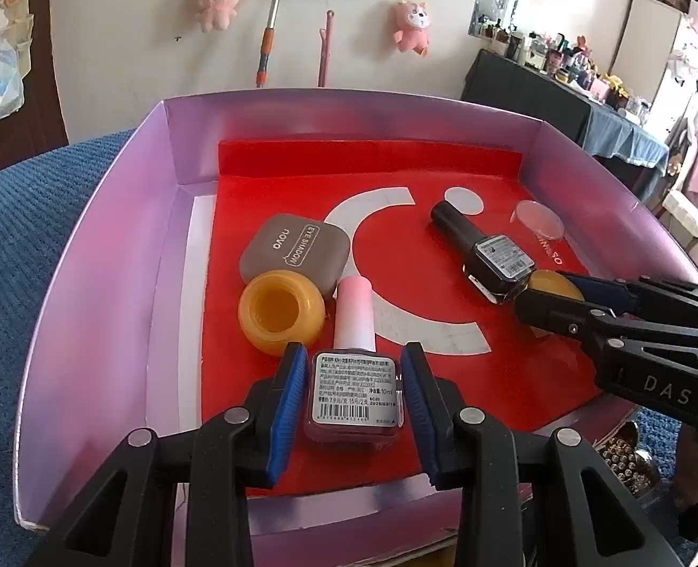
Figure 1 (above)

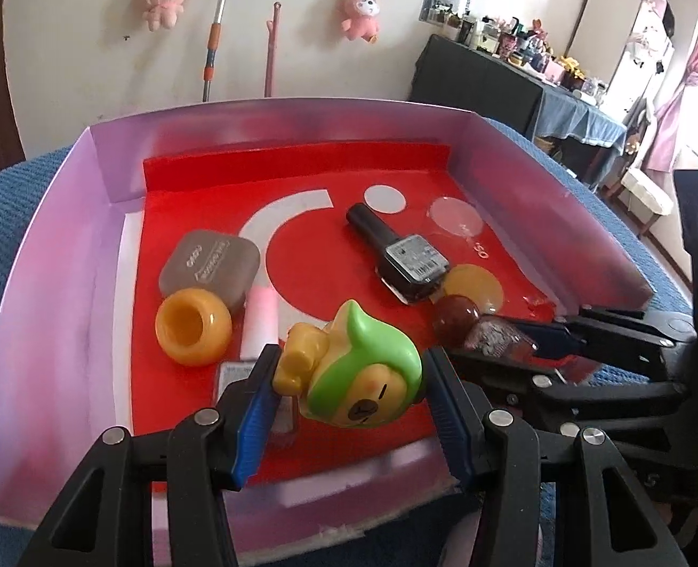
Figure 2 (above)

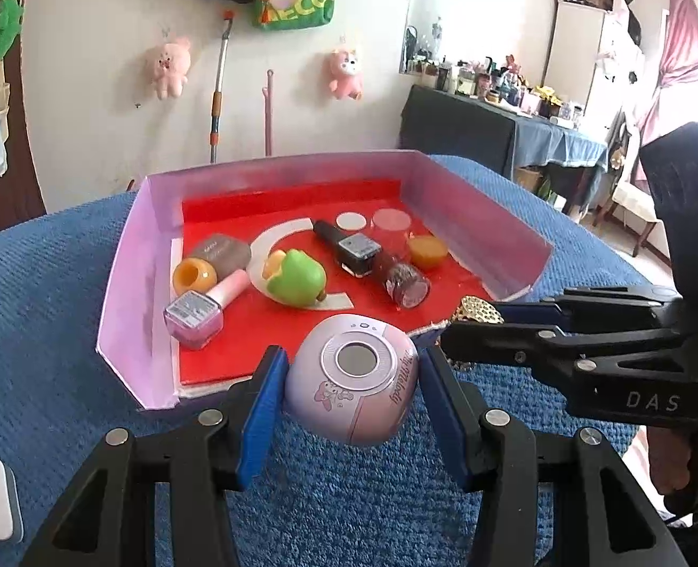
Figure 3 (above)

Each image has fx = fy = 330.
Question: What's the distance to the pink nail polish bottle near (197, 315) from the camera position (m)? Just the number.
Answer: 0.206

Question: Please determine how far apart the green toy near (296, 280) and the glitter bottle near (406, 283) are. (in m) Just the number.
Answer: 0.082

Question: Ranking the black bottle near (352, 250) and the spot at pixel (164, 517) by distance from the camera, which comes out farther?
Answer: black bottle near (352, 250)

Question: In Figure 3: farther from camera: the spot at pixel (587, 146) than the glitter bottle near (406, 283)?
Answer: yes

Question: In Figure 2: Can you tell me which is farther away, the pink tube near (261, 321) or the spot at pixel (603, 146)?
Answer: spot at pixel (603, 146)

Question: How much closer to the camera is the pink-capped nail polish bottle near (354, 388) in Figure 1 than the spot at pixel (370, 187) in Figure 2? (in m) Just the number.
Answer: 0.146

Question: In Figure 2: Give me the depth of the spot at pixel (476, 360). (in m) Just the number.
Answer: 0.127

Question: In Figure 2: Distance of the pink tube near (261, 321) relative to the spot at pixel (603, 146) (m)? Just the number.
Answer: 2.089

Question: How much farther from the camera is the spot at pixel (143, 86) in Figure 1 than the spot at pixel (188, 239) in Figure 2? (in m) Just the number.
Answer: 0.732

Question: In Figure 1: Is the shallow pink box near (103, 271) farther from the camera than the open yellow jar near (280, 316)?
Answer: no

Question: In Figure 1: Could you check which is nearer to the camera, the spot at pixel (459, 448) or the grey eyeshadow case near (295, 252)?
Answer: spot at pixel (459, 448)

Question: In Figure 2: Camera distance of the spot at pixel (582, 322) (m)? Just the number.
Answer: 0.136

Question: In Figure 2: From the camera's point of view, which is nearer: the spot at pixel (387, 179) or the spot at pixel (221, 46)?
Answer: spot at pixel (387, 179)

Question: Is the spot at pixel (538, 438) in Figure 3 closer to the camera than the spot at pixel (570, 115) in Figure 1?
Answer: yes

